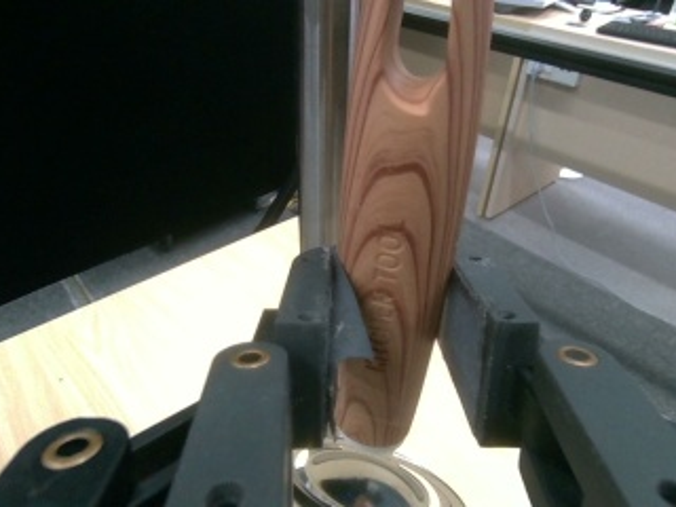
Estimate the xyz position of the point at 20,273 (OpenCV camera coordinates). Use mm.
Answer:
(-683, 43, 993)

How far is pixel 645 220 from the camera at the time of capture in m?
1.995

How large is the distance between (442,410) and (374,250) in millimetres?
412

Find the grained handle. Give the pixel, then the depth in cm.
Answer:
[406,235], 8.5 cm

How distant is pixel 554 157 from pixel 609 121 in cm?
22.3

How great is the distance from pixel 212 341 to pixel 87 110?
633 mm

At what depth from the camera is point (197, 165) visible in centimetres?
111.1

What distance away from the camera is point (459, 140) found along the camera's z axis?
7.7 centimetres

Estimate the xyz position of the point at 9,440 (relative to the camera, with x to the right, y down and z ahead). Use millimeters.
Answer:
(-297, 170, 418)

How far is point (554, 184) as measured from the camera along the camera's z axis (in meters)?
2.205

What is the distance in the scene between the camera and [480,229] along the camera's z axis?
74.66 inches

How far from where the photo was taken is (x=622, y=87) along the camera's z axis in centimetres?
138.4

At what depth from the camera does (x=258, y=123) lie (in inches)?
45.32

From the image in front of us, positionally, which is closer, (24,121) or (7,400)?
(7,400)

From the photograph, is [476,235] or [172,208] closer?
[172,208]

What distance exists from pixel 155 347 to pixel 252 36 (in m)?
0.773

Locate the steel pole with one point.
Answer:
(322,127)

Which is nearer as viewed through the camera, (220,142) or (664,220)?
(220,142)

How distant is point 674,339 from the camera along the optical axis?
4.770 ft
